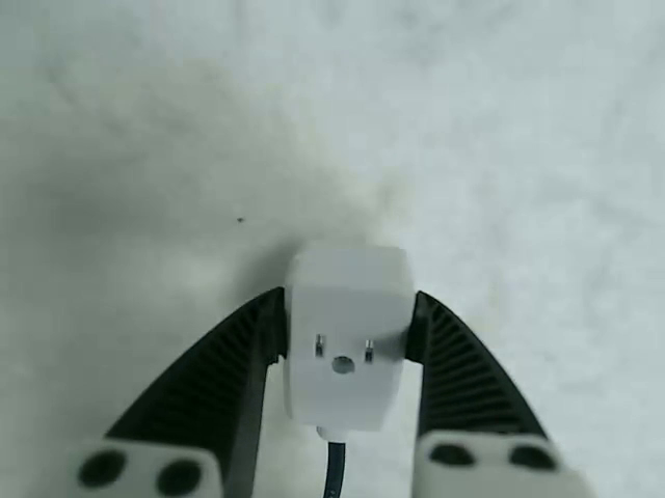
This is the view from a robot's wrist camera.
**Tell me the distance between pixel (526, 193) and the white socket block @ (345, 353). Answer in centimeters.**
7.2

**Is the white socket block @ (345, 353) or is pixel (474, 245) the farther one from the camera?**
pixel (474, 245)

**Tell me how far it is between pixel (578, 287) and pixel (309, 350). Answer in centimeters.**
9.1

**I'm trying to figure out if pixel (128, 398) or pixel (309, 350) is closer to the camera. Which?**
pixel (309, 350)

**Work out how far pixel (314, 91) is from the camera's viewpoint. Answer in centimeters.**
13.2

